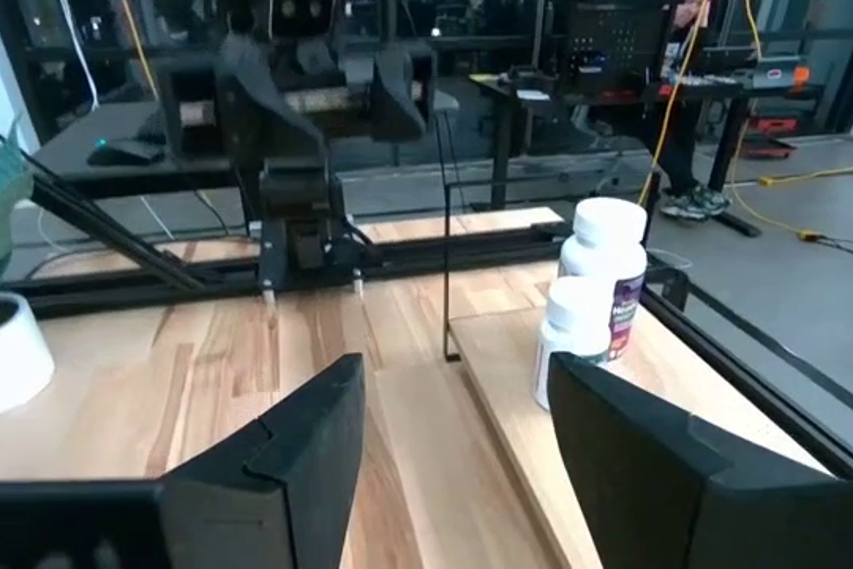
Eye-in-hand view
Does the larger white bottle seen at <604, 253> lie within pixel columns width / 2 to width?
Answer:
yes
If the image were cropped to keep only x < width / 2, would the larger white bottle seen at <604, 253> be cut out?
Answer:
yes
